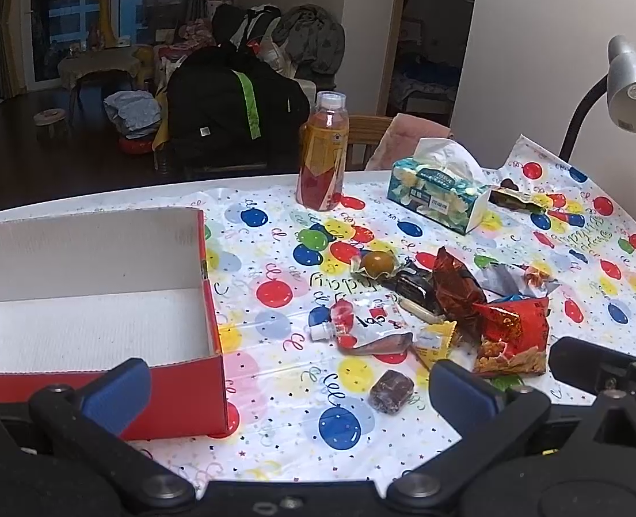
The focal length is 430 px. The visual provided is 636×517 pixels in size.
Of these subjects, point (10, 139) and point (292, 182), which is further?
point (10, 139)

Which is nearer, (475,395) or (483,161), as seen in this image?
(475,395)

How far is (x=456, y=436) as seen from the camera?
0.364 meters

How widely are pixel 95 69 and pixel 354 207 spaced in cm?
312.6

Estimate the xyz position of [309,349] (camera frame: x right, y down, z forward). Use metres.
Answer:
(-0.008, 0.094, 0.437)

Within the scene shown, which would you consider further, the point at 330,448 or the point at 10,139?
the point at 10,139

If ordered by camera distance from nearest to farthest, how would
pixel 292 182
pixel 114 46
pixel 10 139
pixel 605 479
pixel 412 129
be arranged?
pixel 605 479 → pixel 292 182 → pixel 412 129 → pixel 10 139 → pixel 114 46

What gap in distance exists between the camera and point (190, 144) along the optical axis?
1885mm

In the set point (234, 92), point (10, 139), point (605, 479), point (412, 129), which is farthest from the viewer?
point (10, 139)

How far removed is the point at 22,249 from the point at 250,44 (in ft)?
8.187

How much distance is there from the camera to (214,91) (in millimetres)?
1839

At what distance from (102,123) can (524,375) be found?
3.293m

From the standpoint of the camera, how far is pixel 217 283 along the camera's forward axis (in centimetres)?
50.3

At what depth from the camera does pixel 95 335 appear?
408mm

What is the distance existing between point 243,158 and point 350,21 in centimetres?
93.2

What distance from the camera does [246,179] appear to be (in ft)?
2.417

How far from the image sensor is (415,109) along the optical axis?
136.83 inches

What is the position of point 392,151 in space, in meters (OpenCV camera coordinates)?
(0.195, -0.276, 1.079)

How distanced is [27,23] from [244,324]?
4.937m

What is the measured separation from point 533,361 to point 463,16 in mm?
3806

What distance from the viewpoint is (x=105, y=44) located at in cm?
361.0

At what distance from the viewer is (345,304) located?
1.540 feet

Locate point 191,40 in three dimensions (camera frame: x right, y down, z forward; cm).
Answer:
(-120.5, -212.9, 367.1)
